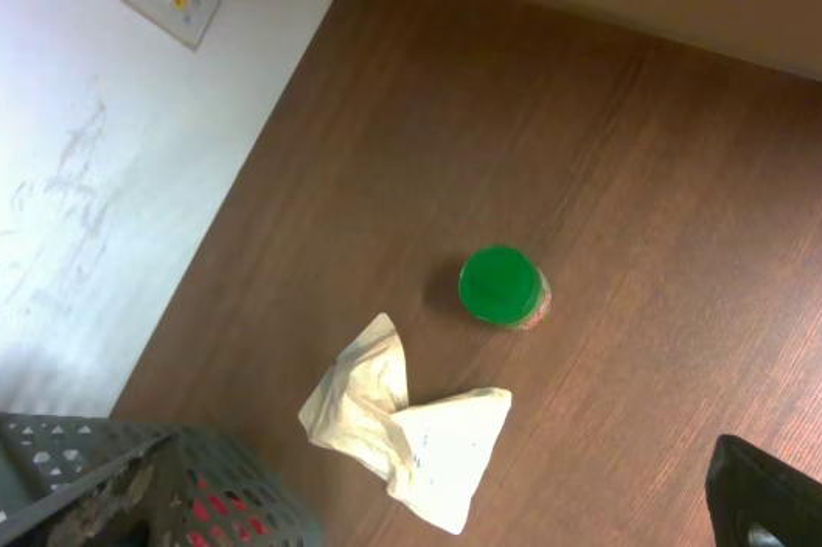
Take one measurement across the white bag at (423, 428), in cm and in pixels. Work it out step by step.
True size ≈ 19.2 cm
Edge pixels: (329, 370), (485, 467)
Apparent size = sqrt((485 - 329)^2 + (467 - 370)^2) = 184 px
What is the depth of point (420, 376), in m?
0.52
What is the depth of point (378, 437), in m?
0.48
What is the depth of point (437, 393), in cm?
51.1
